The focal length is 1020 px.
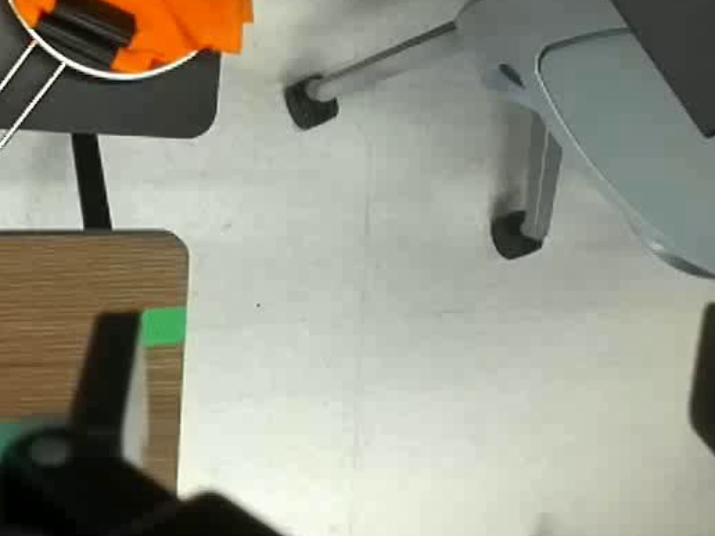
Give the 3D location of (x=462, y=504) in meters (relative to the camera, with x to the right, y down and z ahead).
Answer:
(0.158, 0.368, 1.619)

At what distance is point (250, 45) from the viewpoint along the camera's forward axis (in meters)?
1.32

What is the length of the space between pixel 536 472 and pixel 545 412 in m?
0.10

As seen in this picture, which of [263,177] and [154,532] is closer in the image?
[154,532]

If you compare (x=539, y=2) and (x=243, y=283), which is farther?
(x=243, y=283)

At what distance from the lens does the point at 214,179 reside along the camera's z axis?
1.35 meters

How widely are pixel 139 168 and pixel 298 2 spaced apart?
0.994 feet

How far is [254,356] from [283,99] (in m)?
0.36

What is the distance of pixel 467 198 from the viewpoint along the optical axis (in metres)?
1.49

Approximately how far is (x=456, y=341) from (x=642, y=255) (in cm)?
32.6

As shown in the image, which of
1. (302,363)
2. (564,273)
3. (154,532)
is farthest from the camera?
(564,273)

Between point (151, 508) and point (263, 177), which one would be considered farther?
point (263, 177)

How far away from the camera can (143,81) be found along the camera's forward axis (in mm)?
584

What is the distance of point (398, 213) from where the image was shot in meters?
1.46

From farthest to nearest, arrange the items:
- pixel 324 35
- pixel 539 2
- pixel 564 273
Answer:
pixel 564 273, pixel 324 35, pixel 539 2

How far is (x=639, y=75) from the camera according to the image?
0.83 meters

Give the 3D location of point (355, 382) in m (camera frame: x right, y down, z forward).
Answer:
(-0.006, 0.168, 1.499)

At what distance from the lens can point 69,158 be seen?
1.25m

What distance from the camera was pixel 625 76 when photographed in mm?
847

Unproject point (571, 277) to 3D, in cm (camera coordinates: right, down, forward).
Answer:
(31.9, 1.4, 158.6)

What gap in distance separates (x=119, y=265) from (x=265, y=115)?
751 mm

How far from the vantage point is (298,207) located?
1.40 meters

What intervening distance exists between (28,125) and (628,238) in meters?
1.20
